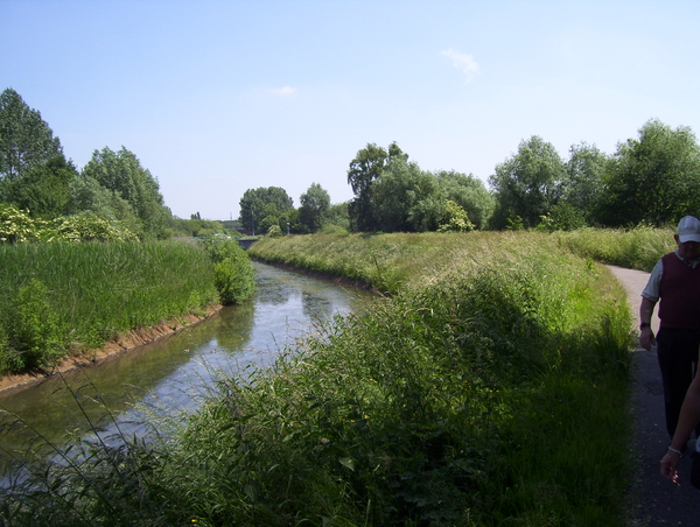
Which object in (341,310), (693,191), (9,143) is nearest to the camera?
(341,310)

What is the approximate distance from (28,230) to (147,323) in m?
10.6

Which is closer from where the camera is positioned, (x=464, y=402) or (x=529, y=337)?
(x=464, y=402)

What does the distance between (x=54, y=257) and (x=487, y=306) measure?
11.6 metres

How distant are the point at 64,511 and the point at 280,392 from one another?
2.08m

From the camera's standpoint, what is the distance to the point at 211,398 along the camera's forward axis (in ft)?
18.2

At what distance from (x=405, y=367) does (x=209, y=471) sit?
2247mm

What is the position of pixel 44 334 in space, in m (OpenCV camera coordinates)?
(-6.82, 1.58, 10.47)

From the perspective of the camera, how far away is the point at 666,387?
384 centimetres

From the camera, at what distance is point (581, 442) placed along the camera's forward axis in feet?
12.7

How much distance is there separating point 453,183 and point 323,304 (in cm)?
3122

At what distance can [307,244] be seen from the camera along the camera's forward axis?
4316 cm

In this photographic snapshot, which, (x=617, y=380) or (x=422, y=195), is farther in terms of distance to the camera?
(x=422, y=195)

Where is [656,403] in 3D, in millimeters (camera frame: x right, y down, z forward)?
(3136, 1440, 4793)

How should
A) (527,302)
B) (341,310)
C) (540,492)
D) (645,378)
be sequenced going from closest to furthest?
(540,492) → (645,378) → (527,302) → (341,310)

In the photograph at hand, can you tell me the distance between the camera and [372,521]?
10.7ft

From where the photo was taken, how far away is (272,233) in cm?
6800

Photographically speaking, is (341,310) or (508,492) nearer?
(508,492)

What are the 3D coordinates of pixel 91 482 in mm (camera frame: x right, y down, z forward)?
(-1752, 1483, 3174)

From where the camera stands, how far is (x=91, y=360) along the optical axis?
11.8m

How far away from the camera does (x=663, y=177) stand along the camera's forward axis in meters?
24.3

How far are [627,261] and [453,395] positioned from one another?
1679 cm

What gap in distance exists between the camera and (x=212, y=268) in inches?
876
